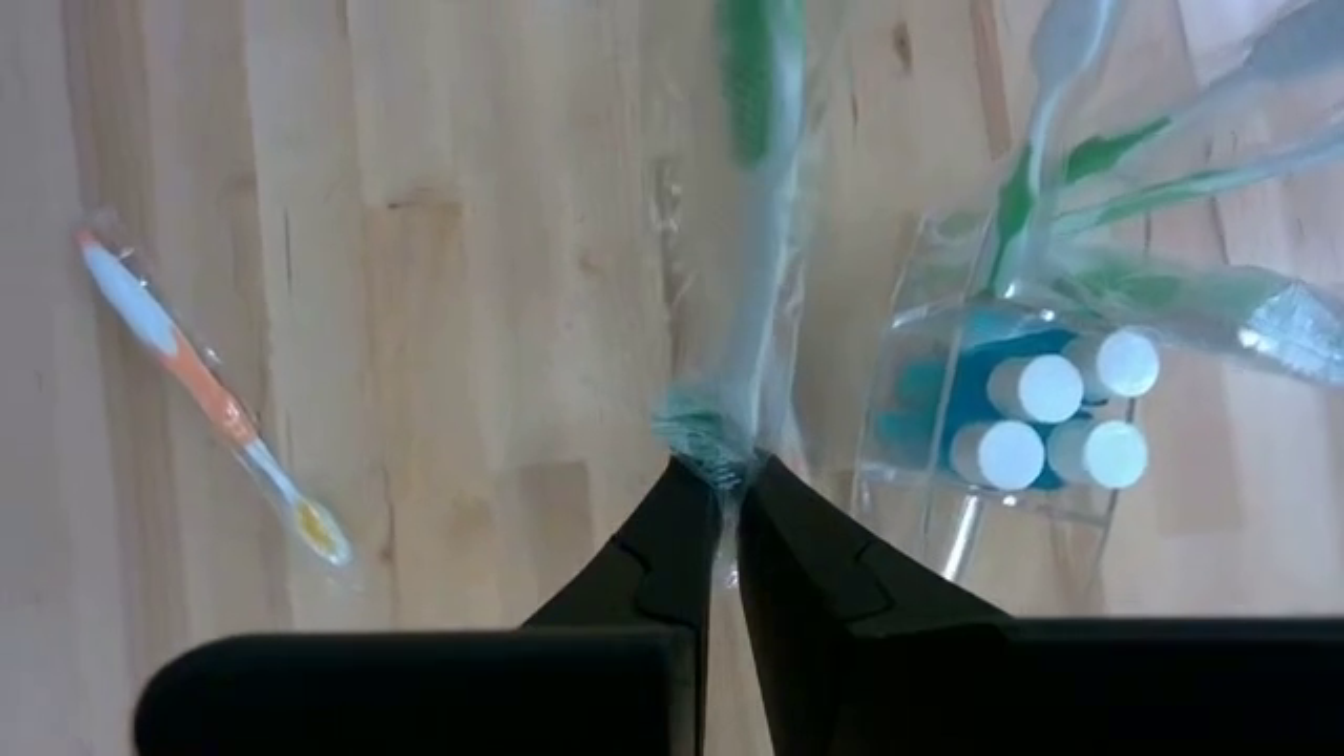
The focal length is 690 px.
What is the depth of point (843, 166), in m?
0.321
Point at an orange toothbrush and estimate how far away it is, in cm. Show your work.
Pixel: (213, 400)
Edges: (77, 232), (343, 563)
Apparent size = sqrt((343 - 77)**2 + (563 - 232)**2) = 425 px
Real size ~ 18.6 cm
Distance from the camera = focal length * real size / apparent size = 690 * 18.6 / 425 = 30.2 cm
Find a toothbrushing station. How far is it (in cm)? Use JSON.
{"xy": [1009, 454], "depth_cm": 22.0}
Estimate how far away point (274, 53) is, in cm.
30.7
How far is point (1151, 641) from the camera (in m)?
0.035
